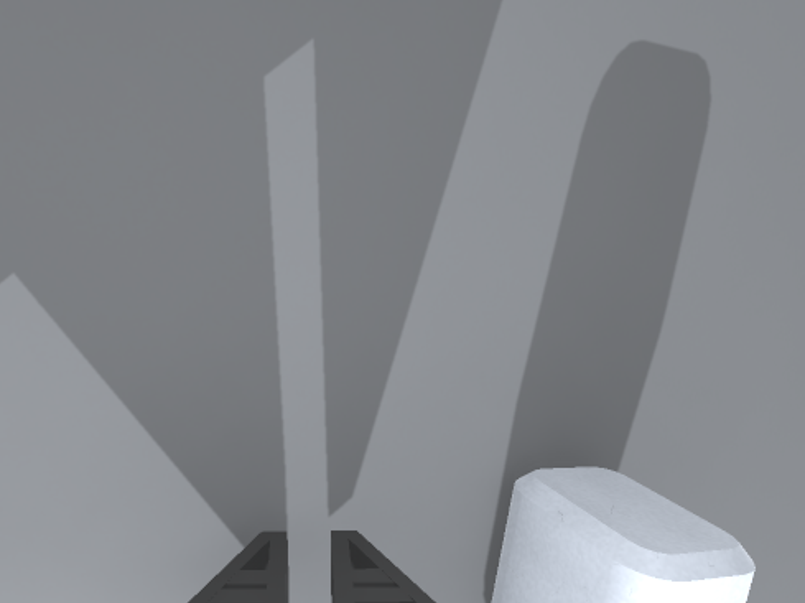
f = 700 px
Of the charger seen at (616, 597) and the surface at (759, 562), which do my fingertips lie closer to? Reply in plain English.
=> Relative to the fingertips, the closer of the charger seen at (616, 597) and the surface at (759, 562) is the charger seen at (616, 597).
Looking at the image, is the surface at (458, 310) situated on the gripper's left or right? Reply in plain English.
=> To line up with the surface at (458, 310), the gripper must shift right.
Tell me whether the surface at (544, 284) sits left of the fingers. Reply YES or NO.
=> NO.
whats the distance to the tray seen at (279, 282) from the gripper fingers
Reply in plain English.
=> The distance from the fingertips to the tray seen at (279, 282) is 0.042 meters.
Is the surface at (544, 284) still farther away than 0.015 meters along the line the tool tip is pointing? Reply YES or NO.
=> YES.
